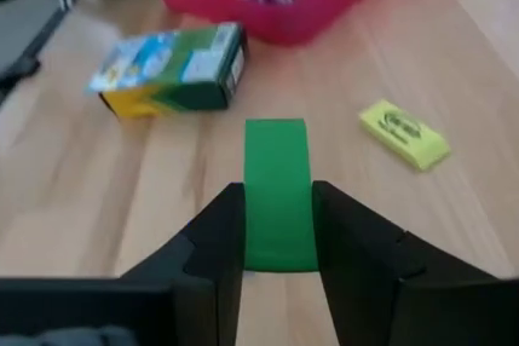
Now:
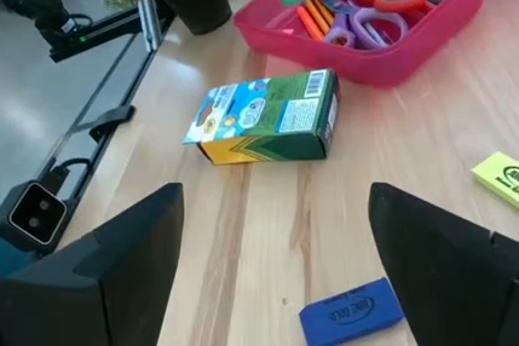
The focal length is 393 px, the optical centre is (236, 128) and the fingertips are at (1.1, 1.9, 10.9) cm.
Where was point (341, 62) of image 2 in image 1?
[250, 17]
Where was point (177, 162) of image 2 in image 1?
[79, 117]
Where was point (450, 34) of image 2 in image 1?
out of view
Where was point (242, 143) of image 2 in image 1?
[145, 93]
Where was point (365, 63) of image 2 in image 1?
[272, 18]
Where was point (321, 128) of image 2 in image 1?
[223, 78]
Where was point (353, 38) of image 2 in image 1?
out of view
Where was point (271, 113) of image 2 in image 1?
[176, 63]
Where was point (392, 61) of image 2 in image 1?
[296, 15]
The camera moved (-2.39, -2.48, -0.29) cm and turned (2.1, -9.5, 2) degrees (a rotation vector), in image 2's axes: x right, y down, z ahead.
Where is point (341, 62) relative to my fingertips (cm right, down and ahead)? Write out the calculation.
In image 1: (250, 17)
Lens distortion: small
Corrected for the turn = (250, 17) rotated by (-2.1, 9.5, -2) degrees = (312, 29)
Parallax in y = 29 − 62 = -33 px
Pixels from centre = 29 − 128 = -99 px
Depth = (focal length × move down − pixels from centre × move ahead) / parallax = (393 × (-2.48) − (-99) × (-0.29)) / (-33) = (-974.64 − 28.71) / (-33) = -1003.35 / (-33) = 30.4 cm
Right of the camera = (x − centre x) × depth / focal length = (341 − 236) × 30.4 / 393 = 8.1 cm
Down from the camera = (y − centre y) × depth / focal length = (62 − 128) × 30.4 / 393 = -5.1 cm
From the fingertips = (right, down, depth) − fingertips = (8.1, -5.1, 30.4) − (1.1, 1.9, 10.9) = (7.0, -7.0, 19.5) cm
Would the fingertips close on that exact spot? no
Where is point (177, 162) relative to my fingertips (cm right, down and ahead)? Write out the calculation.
In image 1: (79, 117)
Lens distortion: small
Corrected for the turn = (79, 117) rotated by (-2.1, 9.5, -2) degrees = (150, 136)
Parallax in x = 150 − 177 = -27 px
Pixels from centre = 150 − 236 = -86 px
Depth = (focal length × move right − pixels from centre × move ahead) / parallax = (393 × (-2.39) − (-86) × (-0.29)) / (-27) = (-939.27 − 24.94) / (-27) = -964.21 / (-27) = 35.7 cm
Right of the camera = (x − centre x) × depth / focal length = (177 − 236) × 35.7 / 393 = -5.4 cm
Down from the camera = (y − centre y) × depth / focal length = (162 − 128) × 35.7 / 393 = 3.1 cm
From the fingertips = (right, down, depth) − fingertips = (-5.4, 3.1, 35.7) − (1.1, 1.9, 10.9) = (-6.5, 1.2, 24.8) cm
Would the fingertips close on that exact spot? no
